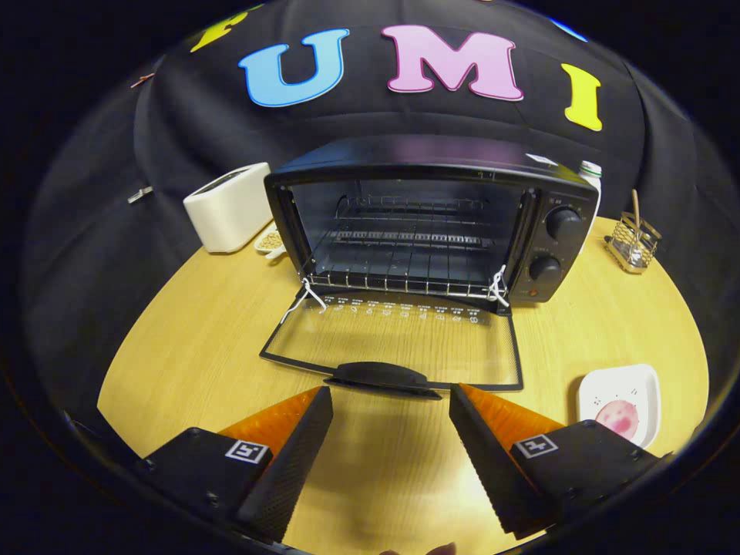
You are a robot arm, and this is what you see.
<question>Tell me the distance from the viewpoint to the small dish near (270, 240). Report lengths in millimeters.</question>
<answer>The camera is 452 mm from the small dish near (270, 240).</answer>
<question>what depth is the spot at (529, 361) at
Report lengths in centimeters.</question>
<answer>The camera is 23.1 cm from the spot at (529, 361).</answer>
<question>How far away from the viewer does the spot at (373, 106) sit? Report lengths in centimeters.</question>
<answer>It's about 50.2 cm away.</answer>
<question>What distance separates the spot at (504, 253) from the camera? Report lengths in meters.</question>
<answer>I'd estimate 0.240 m.</answer>
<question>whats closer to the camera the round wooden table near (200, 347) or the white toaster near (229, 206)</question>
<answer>the round wooden table</answer>
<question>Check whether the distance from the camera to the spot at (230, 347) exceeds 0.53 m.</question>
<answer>Nope.</answer>
